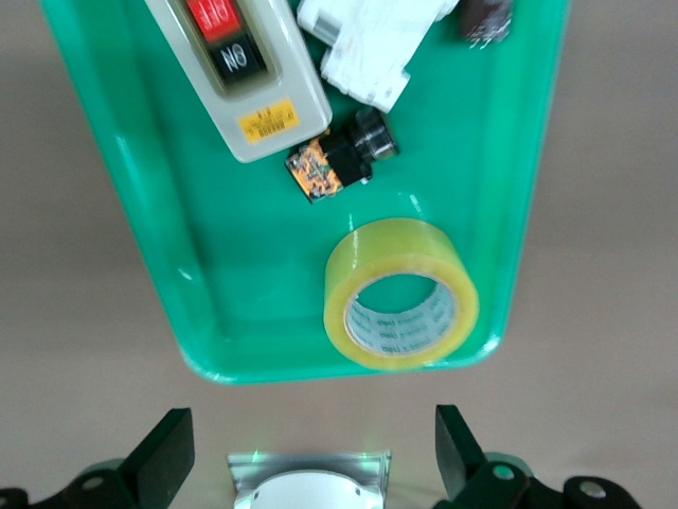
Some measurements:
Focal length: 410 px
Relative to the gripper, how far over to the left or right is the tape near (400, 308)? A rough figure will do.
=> I'd say 6 centimetres to the right.
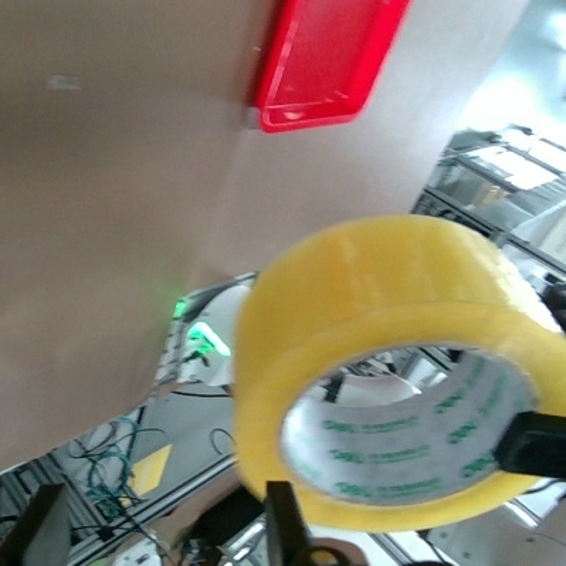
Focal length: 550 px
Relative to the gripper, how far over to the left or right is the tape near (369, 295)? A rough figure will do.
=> I'd say 8 centimetres to the right.
